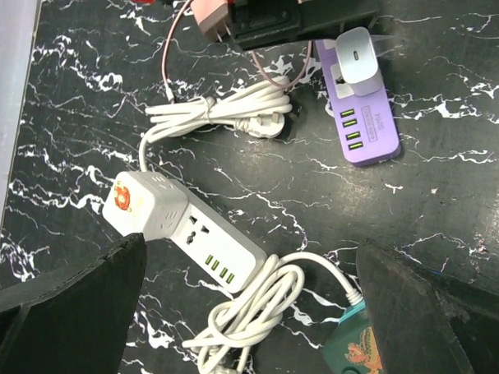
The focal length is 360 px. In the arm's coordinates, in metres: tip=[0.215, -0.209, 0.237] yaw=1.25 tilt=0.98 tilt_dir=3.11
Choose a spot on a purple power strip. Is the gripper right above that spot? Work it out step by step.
Purple power strip: at (365, 122)
Going straight down, the gripper lands at: (340, 227)
Error right in the picture ~ 0.027 m
Error up in the picture ~ 0.095 m
Picture right, in the arm's axes = (cos(yaw), sin(yaw)) = (cos(1.25), sin(1.25)) = (0.315, 0.949)
Picture up, in the arm's axes = (-sin(yaw), cos(yaw)) = (-0.949, 0.315)
Move = error right * picture right + error up * picture up = 0.027 * (0.315, 0.949) + 0.095 * (-0.949, 0.315) = (-0.082, 0.056) m
Goal = tip + move = (0.215, -0.209) + (-0.082, 0.056) = (0.133, -0.153) m
Distance to move = sqrt((-0.082)**2 + 0.056**2) = 0.099 m
Lined up (within 0.02 m)? 0.099 >= 0.02, so no
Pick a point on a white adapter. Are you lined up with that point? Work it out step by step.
White adapter: at (152, 207)
Going straight down, the gripper lands at: (340, 227)
Error right in the picture ~ -0.162 m
Error up in the picture ~ 0.019 m
Picture right, in the arm's axes = (cos(yaw), sin(yaw)) = (cos(1.25), sin(1.25)) = (0.315, 0.949)
Picture up, in the arm's axes = (-sin(yaw), cos(yaw)) = (-0.949, 0.315)
Move = error right * picture right + error up * picture up = -0.162 * (0.315, 0.949) + 0.019 * (-0.949, 0.315) = (-0.069, -0.148) m
Goal = tip + move = (0.215, -0.209) + (-0.069, -0.148) = (0.146, -0.357) m
Distance to move = sqrt((-0.069)**2 + (-0.148)**2) = 0.163 m
Lined up (within 0.02 m)? 0.163 >= 0.02, so no
